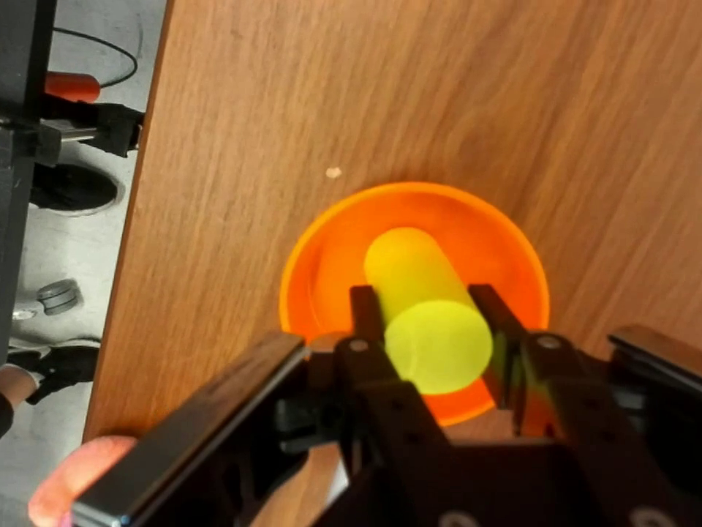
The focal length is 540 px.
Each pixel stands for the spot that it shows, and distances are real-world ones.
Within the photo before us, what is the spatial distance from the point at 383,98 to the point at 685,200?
0.111 metres

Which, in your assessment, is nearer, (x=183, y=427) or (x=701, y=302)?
(x=183, y=427)

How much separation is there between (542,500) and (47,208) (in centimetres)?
114.1

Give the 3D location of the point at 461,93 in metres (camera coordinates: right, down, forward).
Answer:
(0.038, -0.059, 0.187)

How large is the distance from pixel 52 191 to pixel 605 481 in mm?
1065

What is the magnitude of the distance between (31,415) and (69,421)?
89 millimetres

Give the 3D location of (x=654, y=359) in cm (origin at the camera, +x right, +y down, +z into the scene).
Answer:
(6.7, 2.1, 12.0)

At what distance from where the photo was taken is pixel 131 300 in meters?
0.222

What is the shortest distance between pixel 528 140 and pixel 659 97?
0.043 meters

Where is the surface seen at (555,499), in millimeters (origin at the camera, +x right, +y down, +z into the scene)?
(32, 37, 85)

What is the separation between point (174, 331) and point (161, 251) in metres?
0.035

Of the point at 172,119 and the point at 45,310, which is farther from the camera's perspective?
the point at 45,310

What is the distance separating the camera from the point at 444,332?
14.7cm

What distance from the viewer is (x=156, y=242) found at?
0.699ft

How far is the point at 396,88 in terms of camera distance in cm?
18.8

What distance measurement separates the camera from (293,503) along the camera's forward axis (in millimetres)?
248

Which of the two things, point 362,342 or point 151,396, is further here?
point 151,396

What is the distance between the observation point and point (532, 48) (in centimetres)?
18.1

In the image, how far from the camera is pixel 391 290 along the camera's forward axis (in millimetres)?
159

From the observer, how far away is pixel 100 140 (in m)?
0.299

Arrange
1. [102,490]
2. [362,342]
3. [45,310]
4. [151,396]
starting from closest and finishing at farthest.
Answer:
[102,490] → [362,342] → [151,396] → [45,310]

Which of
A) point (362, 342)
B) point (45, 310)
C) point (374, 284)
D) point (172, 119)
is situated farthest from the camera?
point (45, 310)

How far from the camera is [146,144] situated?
0.664 ft
